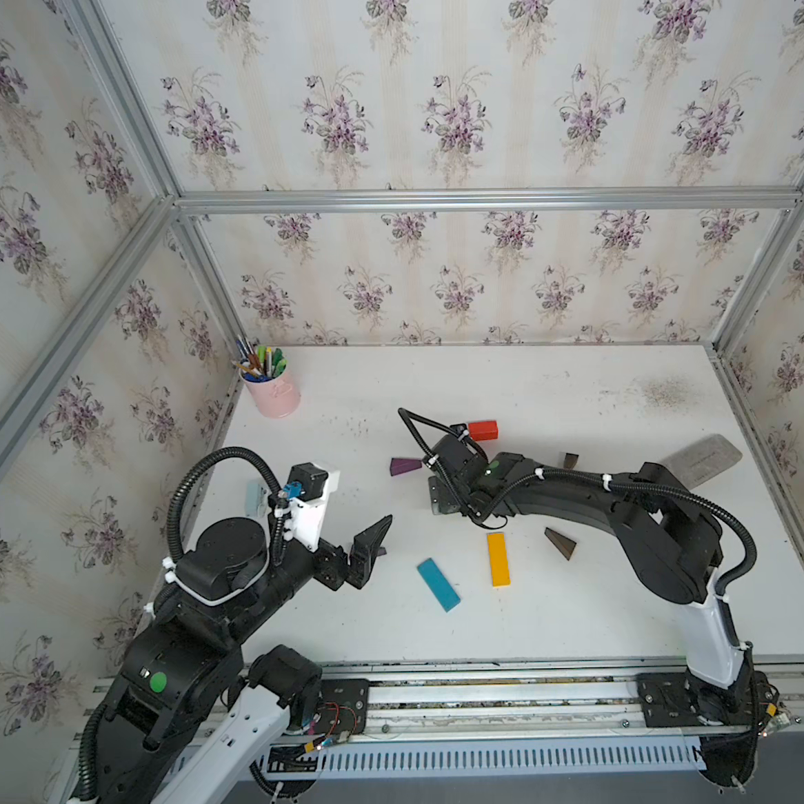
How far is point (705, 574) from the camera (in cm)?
52.6
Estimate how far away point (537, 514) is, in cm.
64.0
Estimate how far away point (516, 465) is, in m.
0.677
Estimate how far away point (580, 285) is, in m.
1.155
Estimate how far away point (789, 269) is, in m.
1.042
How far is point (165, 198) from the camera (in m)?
0.921
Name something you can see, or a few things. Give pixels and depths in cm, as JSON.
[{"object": "coloured pens bunch", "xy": [256, 363], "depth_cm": 104.1}, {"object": "pink pen cup", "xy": [280, 398], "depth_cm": 102.8}, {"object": "yellow long block", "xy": [498, 561], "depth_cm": 88.8}, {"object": "teal long block", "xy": [428, 568], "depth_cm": 87.1}, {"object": "brown triangle block", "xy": [566, 546], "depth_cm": 88.2}]
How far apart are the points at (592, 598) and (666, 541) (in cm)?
39.2
